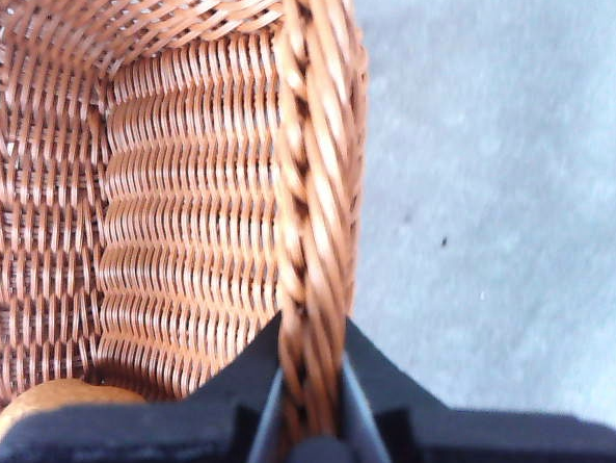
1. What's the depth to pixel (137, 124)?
24.2 cm.
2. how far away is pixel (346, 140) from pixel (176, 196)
14.4 cm.
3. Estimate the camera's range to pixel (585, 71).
24.7 cm.
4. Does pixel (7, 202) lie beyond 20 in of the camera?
No.
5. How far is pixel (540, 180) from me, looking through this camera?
25.0 cm.
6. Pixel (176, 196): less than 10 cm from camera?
No.
